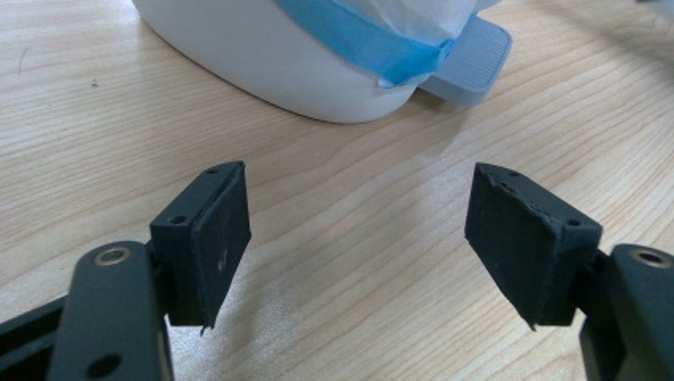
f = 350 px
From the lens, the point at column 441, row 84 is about 17 centimetres away.
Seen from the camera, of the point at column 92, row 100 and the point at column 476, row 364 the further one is the point at column 92, row 100.
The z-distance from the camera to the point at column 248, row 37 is 14 centimetres.
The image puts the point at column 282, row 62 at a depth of 15 centimetres.
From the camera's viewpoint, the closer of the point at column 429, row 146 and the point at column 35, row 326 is the point at column 35, row 326.
